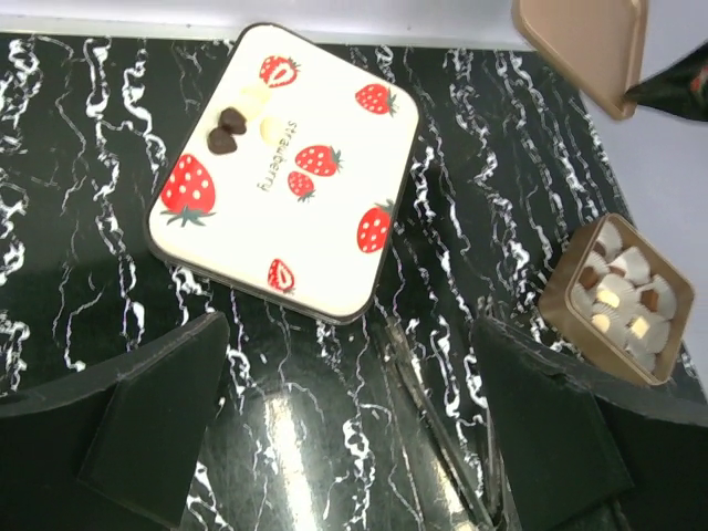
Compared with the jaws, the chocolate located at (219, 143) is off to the left.
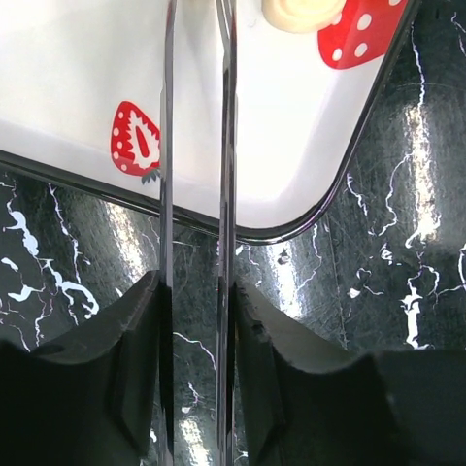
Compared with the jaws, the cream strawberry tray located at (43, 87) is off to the left.
